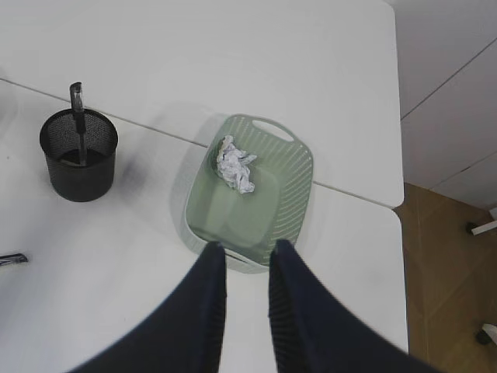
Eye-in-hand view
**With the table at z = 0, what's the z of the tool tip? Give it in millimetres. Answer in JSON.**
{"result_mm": 410}

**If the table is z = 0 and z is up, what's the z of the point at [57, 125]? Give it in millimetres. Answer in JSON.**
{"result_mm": 87}

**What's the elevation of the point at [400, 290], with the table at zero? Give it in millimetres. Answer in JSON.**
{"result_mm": 0}

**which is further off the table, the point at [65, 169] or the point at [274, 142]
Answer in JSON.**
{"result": "point at [65, 169]"}

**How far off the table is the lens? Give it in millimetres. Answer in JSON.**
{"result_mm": 523}

